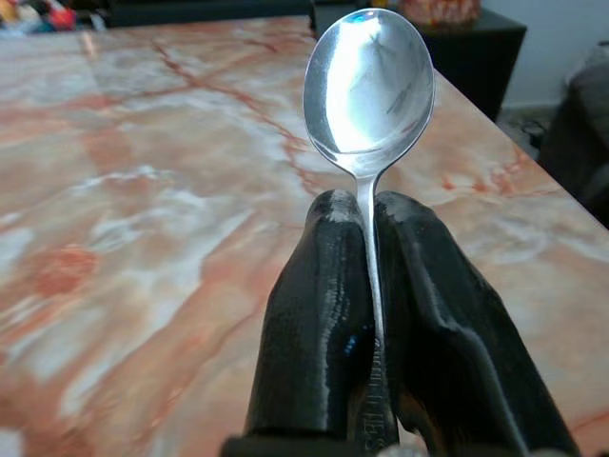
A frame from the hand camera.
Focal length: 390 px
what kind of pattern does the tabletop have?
Marble-like veins and blotches

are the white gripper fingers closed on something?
Yes, but the fingers are black

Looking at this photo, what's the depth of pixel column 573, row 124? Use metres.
0.929 m

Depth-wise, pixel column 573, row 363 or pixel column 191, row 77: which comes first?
pixel column 573, row 363

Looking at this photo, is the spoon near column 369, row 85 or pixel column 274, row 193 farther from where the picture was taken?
pixel column 274, row 193

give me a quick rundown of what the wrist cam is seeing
The gripper's black fingers are holding a shiny metal spoon upright by its handle, with the bowl at the top. Below is a pinkish-orange and white tabletop. The background is blurry, with some dark furniture and a few colourful items near the far edge.

